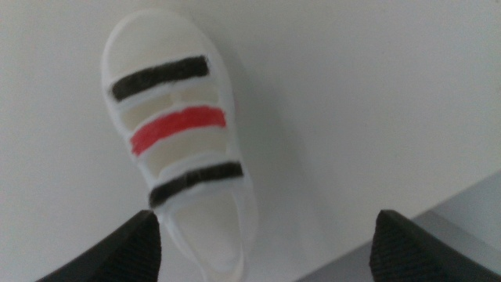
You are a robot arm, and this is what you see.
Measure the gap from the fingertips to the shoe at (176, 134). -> about 63 mm
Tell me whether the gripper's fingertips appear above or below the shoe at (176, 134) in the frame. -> below
